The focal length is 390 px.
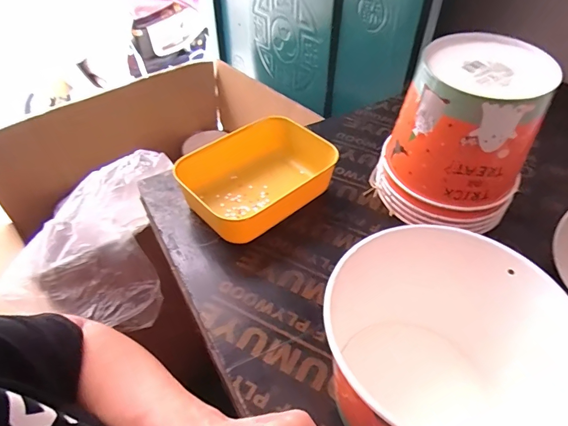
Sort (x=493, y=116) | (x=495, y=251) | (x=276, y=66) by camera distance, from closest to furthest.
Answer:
(x=495, y=251) → (x=493, y=116) → (x=276, y=66)

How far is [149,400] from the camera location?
0.918 ft

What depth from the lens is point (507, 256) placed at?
29.9 cm

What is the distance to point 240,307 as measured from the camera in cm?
41.2

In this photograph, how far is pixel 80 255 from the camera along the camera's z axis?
0.606m

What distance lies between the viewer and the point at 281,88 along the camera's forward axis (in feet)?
3.479

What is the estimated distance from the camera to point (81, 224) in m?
0.588

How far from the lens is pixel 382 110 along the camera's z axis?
684 millimetres

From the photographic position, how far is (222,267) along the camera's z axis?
0.447 m

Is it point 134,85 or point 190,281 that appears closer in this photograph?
point 190,281

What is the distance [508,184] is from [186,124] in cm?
103.0

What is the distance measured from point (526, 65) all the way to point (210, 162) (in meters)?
0.382

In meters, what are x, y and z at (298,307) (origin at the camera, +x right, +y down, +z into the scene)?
(0.015, 0.101, 0.410)

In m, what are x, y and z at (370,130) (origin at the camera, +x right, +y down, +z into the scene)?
(0.141, -0.134, 0.635)

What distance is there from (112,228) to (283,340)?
0.353 metres

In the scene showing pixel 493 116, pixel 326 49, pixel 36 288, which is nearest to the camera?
pixel 493 116

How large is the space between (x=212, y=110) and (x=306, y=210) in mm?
854

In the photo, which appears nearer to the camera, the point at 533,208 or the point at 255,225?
the point at 255,225

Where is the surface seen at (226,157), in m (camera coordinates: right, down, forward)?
(-0.080, -0.078, 0.541)

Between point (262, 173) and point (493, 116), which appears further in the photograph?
point (262, 173)

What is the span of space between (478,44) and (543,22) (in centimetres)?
62.9

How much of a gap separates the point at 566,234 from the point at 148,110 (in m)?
1.082

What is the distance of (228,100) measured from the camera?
1.253 meters
